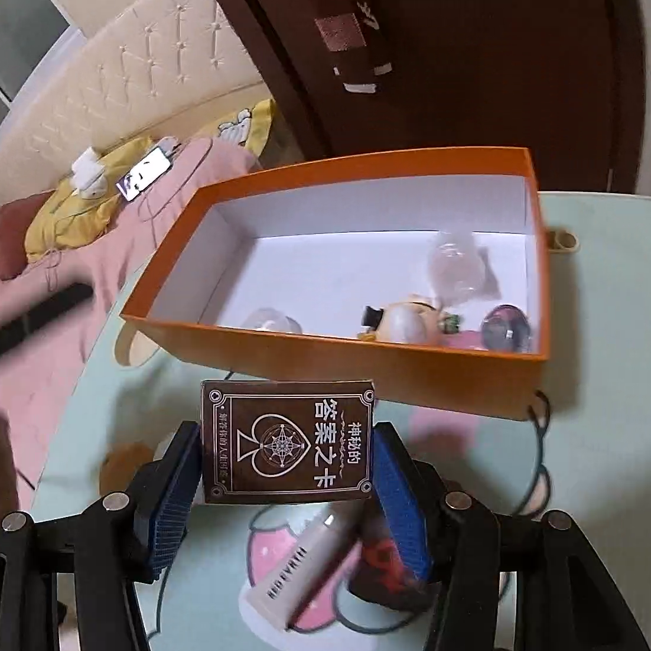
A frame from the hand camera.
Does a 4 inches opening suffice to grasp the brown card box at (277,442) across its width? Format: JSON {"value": true}
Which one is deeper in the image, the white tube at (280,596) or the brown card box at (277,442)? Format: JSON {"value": "white tube"}
